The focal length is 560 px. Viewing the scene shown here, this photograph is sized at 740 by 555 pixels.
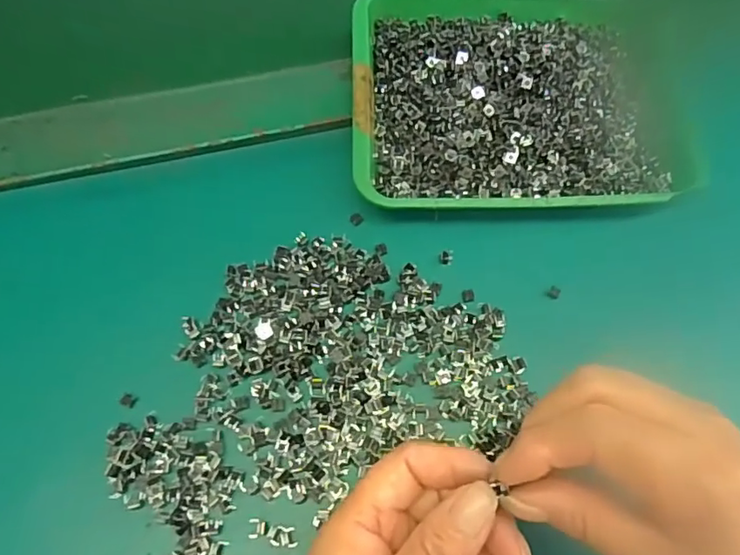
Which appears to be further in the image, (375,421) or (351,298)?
(351,298)

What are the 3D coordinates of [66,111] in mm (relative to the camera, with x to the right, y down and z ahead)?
(-192, -106, 366)

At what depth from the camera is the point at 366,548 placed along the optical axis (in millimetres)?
207

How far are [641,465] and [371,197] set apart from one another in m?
0.204

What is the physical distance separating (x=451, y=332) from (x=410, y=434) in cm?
6.0

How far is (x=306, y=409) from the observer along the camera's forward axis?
0.291 metres

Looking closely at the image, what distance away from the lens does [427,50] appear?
0.366m

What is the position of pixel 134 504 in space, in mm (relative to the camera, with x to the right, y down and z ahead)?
(-111, 107, 272)

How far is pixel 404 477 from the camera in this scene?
0.720 ft

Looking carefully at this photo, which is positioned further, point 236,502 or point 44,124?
point 44,124

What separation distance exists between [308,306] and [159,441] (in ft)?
0.329

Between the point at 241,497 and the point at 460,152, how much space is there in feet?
0.737

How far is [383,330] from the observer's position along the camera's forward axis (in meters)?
0.308

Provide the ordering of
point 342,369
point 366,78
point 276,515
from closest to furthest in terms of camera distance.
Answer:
point 276,515
point 342,369
point 366,78

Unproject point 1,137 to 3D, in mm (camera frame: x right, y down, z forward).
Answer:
(-225, -86, 355)

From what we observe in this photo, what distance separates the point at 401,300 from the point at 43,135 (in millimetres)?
251

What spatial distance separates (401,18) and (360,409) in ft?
0.886

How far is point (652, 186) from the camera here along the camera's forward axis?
1.113 ft

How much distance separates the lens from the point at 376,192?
32.9cm

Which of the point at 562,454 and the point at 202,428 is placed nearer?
the point at 562,454

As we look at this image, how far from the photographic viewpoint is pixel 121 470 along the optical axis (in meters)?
0.279

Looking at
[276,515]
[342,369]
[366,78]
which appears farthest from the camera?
[366,78]

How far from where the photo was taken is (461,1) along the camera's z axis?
1.273 feet
